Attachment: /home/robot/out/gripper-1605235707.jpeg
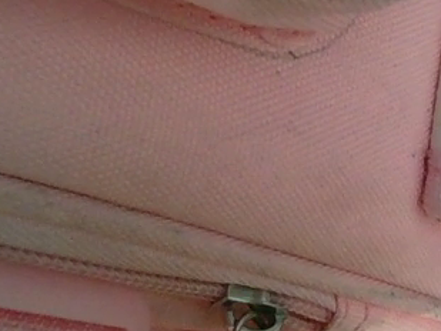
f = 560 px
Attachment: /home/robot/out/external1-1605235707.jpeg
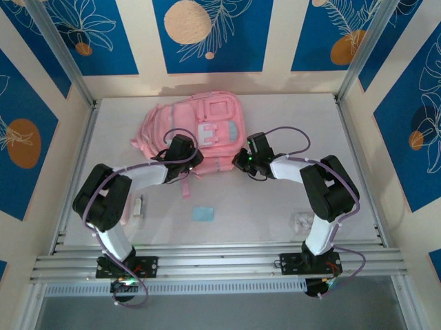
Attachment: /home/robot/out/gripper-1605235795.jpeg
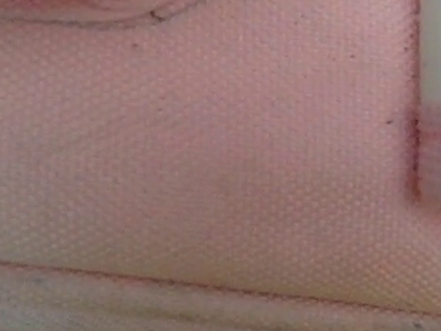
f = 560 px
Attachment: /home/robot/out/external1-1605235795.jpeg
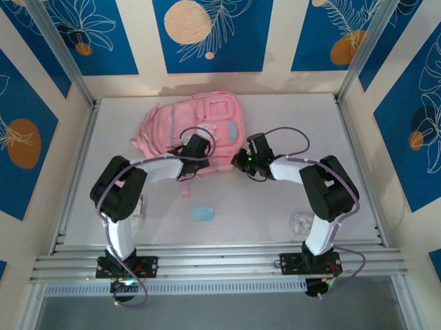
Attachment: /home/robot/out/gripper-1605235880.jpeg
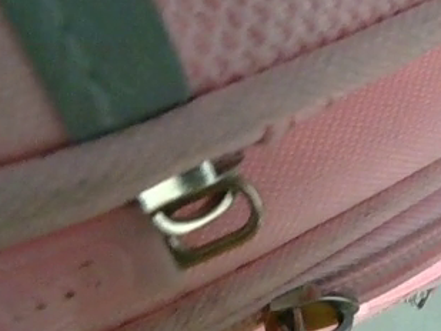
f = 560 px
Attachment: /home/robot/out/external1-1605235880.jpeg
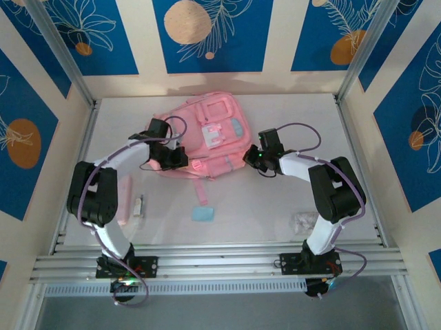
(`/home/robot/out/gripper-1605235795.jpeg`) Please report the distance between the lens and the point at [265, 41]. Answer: 6.3 cm
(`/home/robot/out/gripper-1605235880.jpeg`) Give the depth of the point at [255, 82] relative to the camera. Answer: 6.8 cm
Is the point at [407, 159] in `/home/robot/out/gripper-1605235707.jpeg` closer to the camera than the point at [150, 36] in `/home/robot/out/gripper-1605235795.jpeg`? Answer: no
